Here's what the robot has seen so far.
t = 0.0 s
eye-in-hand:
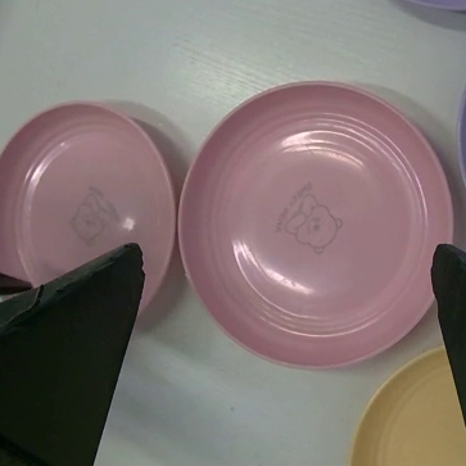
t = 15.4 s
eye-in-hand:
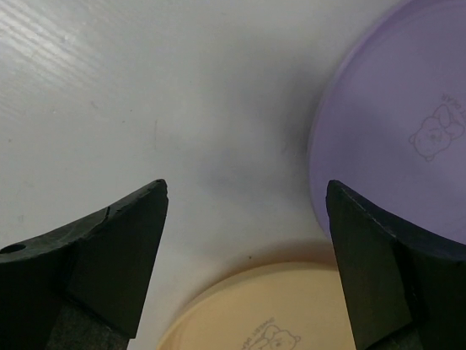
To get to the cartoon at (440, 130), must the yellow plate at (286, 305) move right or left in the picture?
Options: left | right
right
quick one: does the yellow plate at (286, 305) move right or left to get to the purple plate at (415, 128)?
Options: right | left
right
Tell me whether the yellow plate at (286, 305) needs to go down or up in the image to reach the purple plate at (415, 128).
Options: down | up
up
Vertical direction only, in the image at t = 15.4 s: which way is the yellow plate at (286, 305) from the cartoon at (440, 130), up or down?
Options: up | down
down
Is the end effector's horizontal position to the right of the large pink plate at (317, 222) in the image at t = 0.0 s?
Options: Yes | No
No
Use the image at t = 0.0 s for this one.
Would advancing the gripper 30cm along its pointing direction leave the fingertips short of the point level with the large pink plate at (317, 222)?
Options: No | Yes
No
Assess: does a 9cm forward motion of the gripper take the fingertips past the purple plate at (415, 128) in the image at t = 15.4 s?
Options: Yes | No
Yes
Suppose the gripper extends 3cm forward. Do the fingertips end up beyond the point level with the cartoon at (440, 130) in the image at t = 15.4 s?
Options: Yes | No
No
